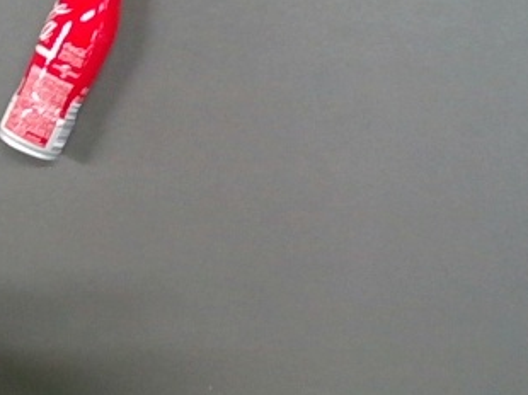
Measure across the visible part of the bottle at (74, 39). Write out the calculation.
Physical size ≈ 5.1 cm
Edges: (45, 25), (107, 54)
Apparent size = √((107 - 45)² + (54 - 25)²) = 68 px
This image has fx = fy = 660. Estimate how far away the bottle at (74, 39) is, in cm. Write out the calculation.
Distance = focal length · physical size / apparent size = 660 · 5.1 / 68 = 49.5 cm
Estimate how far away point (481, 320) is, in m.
0.582
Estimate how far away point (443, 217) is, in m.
0.562
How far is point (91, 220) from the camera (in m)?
0.573
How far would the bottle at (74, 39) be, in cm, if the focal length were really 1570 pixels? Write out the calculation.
Distance = focal length · physical size / apparent size = 1570 · 5.1 / 68 = 117.7 cm
